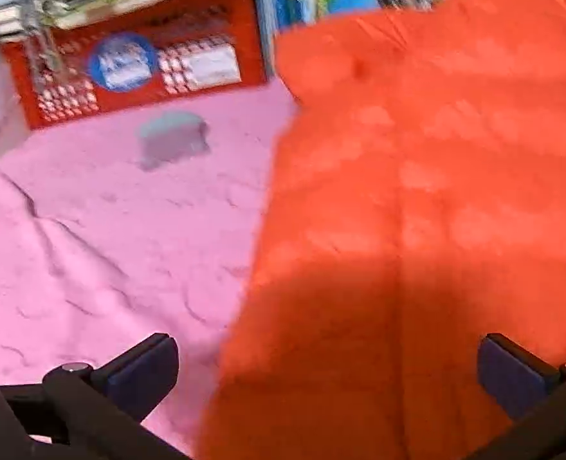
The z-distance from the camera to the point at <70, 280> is 28.4cm.
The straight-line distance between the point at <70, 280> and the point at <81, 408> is 22.8cm.
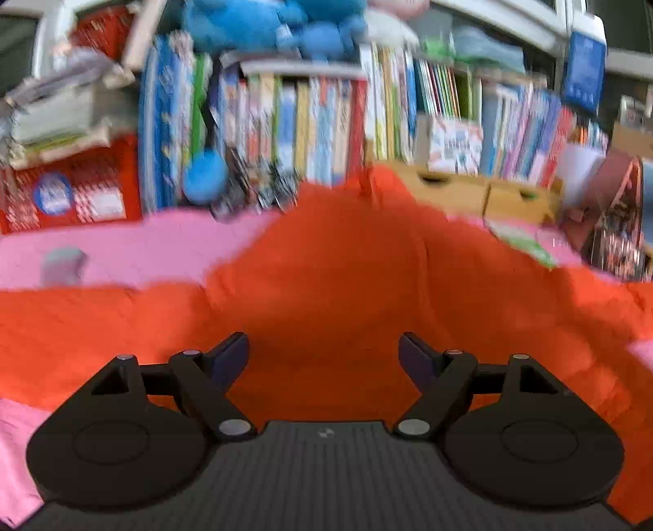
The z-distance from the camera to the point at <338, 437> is 5.7cm.
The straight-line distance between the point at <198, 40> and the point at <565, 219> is 77.5cm.
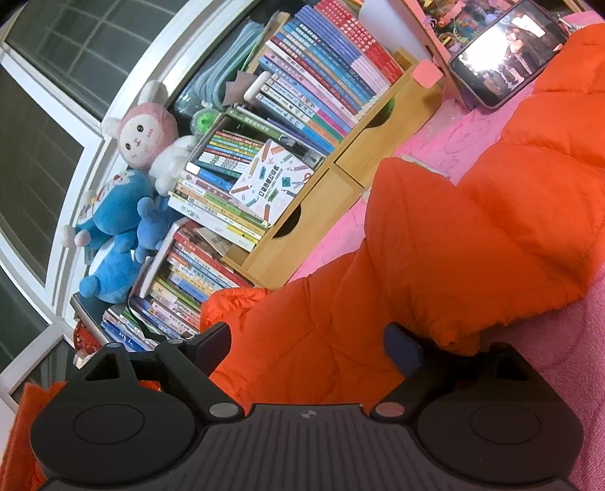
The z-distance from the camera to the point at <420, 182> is 12.4cm.
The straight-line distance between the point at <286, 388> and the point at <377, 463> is 16.8cm.
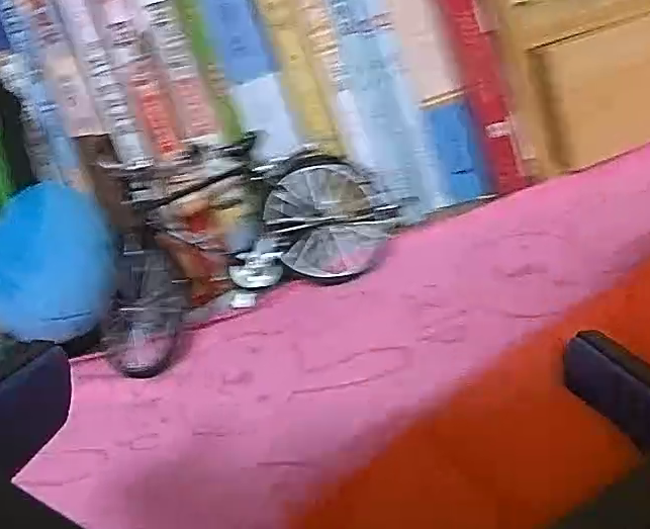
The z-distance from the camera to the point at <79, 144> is 36.6cm.
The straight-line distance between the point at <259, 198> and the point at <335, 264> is 5.1cm.
